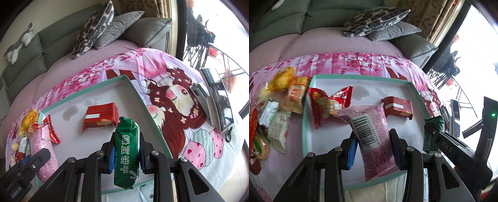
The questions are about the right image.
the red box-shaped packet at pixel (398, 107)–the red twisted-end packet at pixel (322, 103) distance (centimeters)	16
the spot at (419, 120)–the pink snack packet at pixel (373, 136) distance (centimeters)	20
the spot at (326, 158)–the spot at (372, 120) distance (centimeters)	6
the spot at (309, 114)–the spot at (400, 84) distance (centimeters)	26
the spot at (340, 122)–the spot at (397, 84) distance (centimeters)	20
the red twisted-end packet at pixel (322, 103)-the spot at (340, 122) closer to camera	red twisted-end packet at pixel (322, 103)
